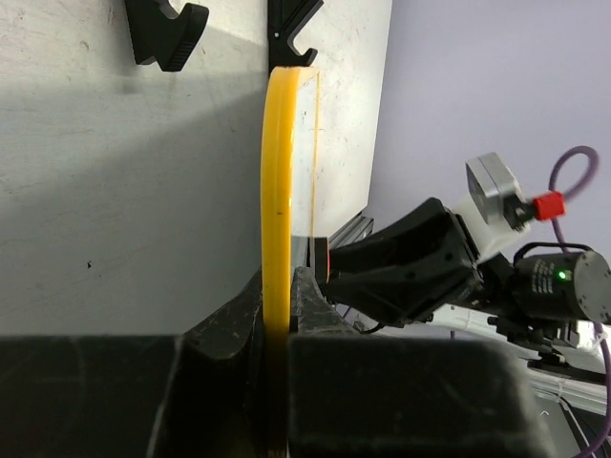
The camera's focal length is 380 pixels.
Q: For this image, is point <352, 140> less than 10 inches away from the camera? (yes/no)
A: no
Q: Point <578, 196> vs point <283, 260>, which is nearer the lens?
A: It's point <283, 260>.
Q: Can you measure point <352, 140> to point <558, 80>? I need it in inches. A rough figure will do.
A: My estimate is 16 inches.
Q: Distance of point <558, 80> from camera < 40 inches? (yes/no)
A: yes
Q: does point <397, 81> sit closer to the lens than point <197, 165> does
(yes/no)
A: no
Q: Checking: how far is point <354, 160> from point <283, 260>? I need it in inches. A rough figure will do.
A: Around 22 inches, point to point.
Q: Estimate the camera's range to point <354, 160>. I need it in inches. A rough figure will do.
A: The depth is 25 inches.
